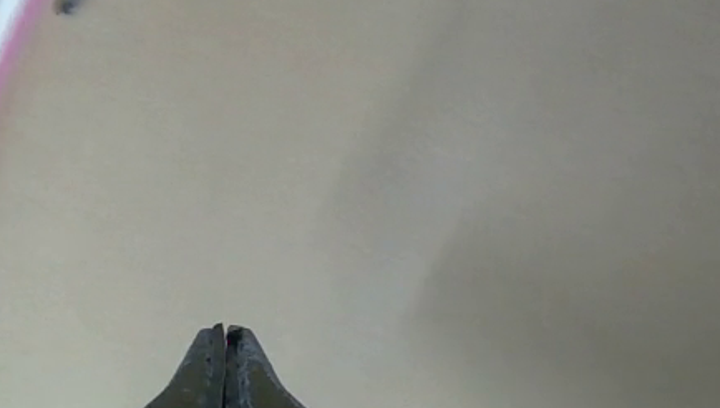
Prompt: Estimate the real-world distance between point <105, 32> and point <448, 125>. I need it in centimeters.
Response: 13.0

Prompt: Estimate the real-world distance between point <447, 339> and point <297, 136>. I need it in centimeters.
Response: 7.4

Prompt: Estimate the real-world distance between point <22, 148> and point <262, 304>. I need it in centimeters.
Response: 12.5

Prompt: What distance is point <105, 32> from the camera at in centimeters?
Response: 25.0

